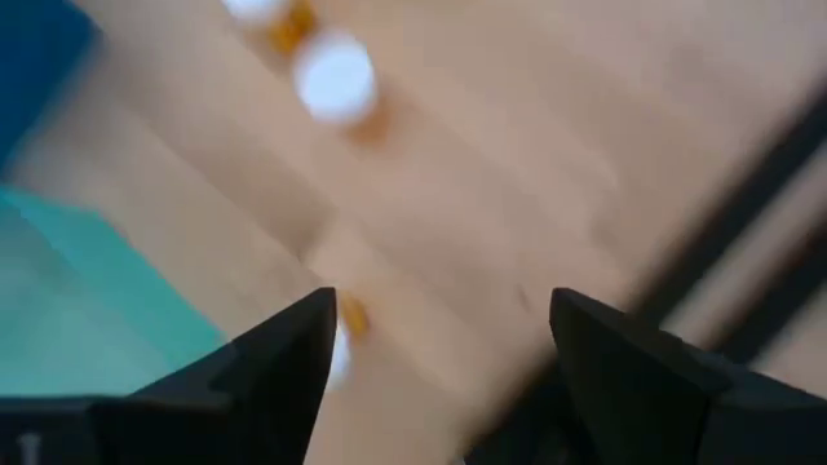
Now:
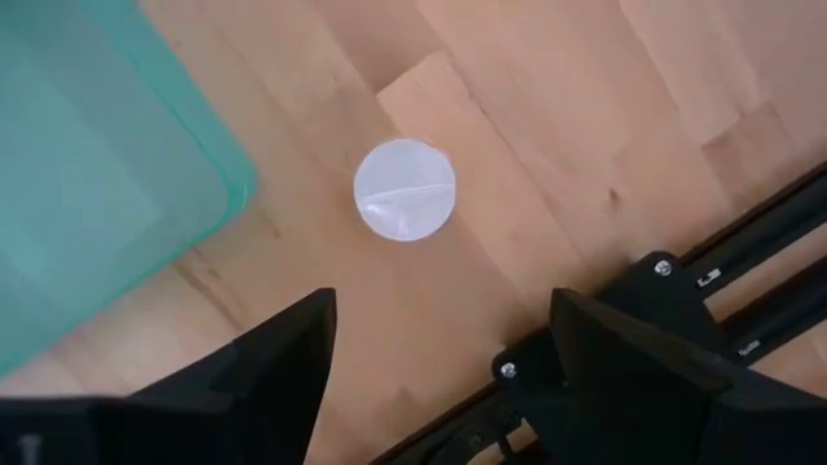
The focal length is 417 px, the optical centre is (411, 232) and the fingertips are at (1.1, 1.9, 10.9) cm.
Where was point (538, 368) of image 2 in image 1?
[507, 452]
